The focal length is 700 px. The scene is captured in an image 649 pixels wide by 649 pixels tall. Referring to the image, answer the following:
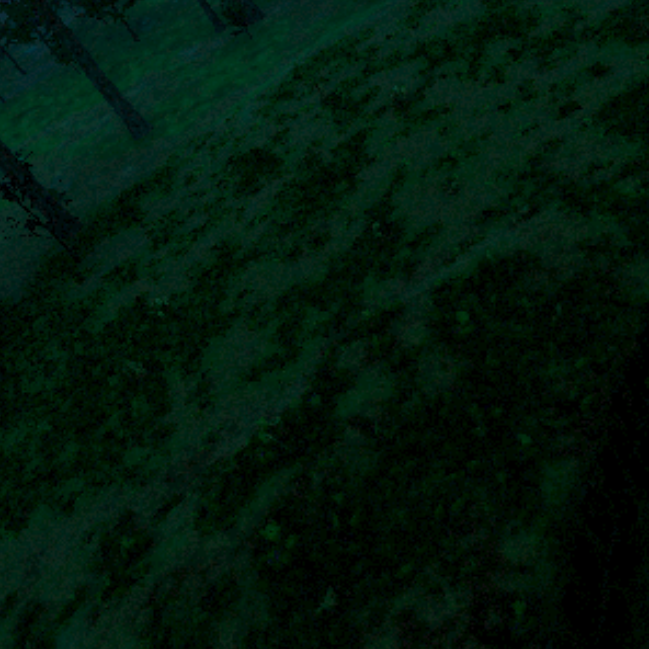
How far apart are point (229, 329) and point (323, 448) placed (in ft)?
30.2

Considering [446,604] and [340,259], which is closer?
[446,604]

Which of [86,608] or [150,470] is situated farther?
[150,470]

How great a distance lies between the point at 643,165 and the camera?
45.0ft

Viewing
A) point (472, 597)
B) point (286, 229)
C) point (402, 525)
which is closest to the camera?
point (472, 597)

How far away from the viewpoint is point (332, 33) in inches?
1577

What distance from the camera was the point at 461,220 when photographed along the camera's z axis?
1724 centimetres

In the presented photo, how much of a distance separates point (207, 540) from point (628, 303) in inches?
306

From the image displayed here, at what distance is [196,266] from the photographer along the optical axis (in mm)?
24713

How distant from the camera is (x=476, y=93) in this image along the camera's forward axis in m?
22.6

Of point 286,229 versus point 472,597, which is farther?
point 286,229

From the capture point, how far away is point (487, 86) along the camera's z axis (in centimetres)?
2250

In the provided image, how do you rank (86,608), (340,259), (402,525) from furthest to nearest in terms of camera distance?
(340,259), (86,608), (402,525)

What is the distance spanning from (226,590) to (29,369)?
18138 mm

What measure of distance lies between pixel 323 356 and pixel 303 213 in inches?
337

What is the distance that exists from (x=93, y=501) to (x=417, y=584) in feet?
35.8

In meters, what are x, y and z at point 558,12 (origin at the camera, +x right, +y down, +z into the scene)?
(8.62, -11.55, 23.92)

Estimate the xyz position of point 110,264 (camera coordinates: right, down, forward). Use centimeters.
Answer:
(-868, -269, 3006)

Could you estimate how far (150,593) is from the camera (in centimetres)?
1241

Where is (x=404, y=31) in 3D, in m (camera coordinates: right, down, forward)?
(3.81, -13.87, 31.44)

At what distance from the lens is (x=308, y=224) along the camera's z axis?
22.2m

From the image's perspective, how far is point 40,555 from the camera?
17.4 metres

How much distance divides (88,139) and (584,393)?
45.2 m
